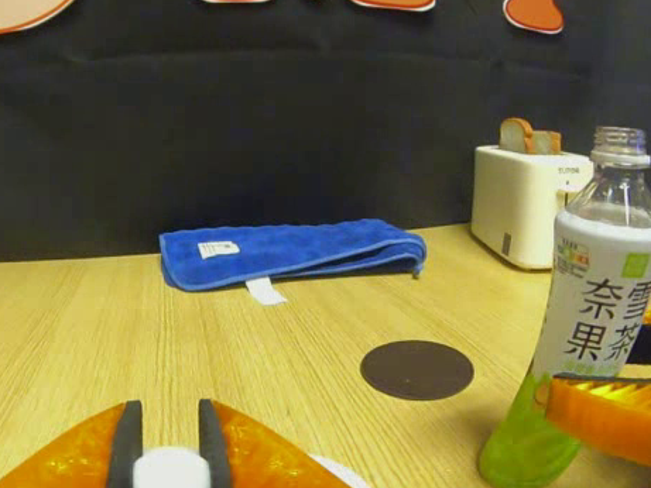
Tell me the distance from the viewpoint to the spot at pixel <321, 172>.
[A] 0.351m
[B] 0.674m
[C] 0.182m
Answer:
B
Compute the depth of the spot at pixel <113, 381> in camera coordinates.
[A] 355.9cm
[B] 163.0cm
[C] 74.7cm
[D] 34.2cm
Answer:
D
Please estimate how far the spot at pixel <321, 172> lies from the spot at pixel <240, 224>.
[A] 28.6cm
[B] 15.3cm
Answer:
B
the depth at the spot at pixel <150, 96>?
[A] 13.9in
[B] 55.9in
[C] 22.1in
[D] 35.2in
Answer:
C
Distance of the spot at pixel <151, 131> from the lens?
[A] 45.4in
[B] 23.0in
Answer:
B
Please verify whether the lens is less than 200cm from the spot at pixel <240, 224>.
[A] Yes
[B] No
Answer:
A
